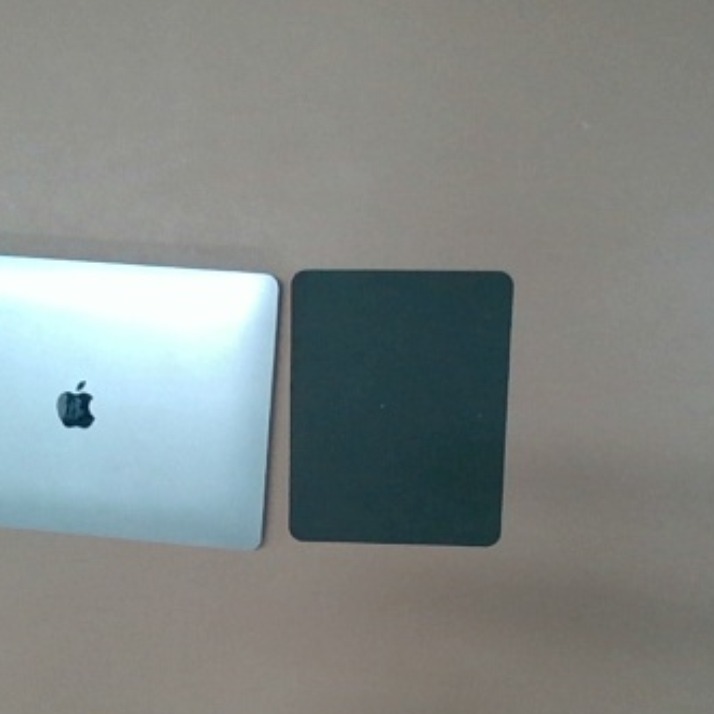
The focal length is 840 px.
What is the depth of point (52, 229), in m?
0.631
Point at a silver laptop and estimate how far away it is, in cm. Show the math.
Pixel: (72, 394)
Endpoints: (65, 530), (84, 264)
Span in pixels = √((84 - 65)² + (530 - 264)²) = 267 px
Real span ≈ 20.8 cm
Distance = focal length · real span / span in pixels = 840 · 20.8 / 267 = 65.4 cm
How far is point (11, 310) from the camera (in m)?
0.637
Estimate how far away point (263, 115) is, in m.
0.607
